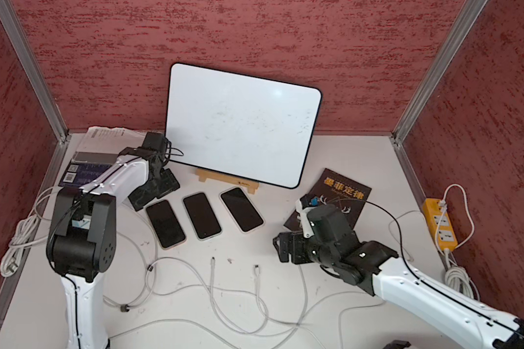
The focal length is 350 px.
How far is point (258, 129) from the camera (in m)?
0.981
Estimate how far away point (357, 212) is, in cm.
100.6
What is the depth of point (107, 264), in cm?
57.5
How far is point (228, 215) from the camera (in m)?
1.019
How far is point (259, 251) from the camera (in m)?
0.971
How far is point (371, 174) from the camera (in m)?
1.126
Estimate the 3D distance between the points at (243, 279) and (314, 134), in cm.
42.5
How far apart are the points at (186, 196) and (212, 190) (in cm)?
8.2
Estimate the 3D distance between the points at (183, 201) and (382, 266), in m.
0.596
